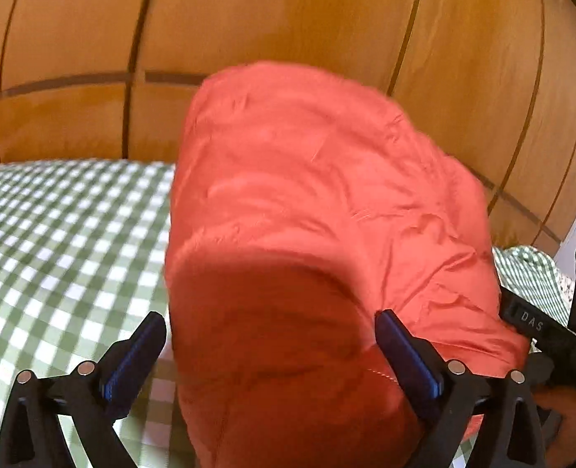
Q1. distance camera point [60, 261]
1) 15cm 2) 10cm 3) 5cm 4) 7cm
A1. 1)

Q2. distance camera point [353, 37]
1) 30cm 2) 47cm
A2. 1)

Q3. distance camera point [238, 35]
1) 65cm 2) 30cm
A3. 2)

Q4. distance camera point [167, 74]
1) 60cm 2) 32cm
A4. 2)

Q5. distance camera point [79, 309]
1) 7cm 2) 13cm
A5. 2)

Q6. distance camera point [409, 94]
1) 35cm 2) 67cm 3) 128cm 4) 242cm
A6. 1)

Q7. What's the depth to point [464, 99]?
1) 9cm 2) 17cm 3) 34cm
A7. 3)

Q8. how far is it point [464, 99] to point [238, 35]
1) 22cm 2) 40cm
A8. 2)

